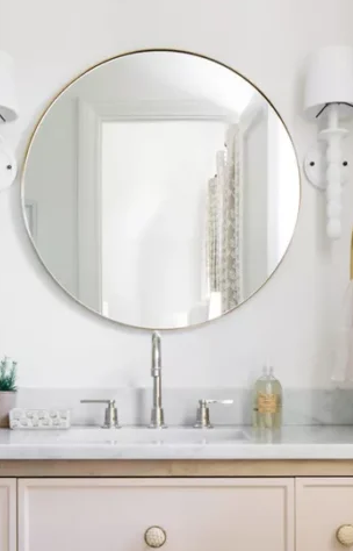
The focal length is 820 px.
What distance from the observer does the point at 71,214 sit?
2240 mm

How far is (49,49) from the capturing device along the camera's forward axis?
2.30 meters

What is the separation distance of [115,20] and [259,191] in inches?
23.9

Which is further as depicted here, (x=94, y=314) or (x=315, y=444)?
(x=94, y=314)

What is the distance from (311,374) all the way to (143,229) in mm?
603

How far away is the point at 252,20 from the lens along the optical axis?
233 centimetres

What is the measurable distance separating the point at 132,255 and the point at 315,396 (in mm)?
624

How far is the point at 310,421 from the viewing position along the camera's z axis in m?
2.19

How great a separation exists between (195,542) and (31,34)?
1.44 metres

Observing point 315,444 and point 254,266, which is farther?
point 254,266

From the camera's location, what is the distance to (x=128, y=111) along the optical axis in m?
2.27

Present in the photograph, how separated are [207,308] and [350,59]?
732mm

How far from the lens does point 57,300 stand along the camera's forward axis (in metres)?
2.22

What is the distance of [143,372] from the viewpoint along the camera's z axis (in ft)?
7.26

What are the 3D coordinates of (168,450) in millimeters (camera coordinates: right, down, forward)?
(-15, 353, 1627)

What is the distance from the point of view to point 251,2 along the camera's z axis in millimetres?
2335

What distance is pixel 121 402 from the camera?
2.18 metres

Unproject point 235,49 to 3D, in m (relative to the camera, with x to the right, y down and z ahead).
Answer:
(0.16, -0.61, 2.32)

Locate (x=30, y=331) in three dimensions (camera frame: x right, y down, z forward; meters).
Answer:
(-0.40, 0.15, 2.21)

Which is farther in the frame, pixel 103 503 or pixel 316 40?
pixel 316 40

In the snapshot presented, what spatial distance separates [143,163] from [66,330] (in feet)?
1.63
